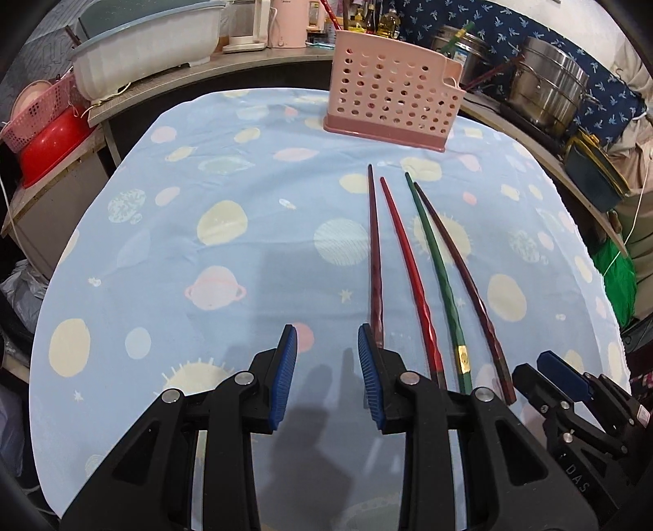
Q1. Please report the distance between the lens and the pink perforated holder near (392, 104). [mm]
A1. about 269 mm

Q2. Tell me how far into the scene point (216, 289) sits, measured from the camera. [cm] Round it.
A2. about 16 cm

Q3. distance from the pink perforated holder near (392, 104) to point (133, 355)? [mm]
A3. about 375 mm

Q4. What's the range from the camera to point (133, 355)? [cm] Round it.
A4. about 13 cm

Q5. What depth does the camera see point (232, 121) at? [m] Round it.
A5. about 0.30 m

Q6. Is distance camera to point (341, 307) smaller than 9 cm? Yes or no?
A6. no

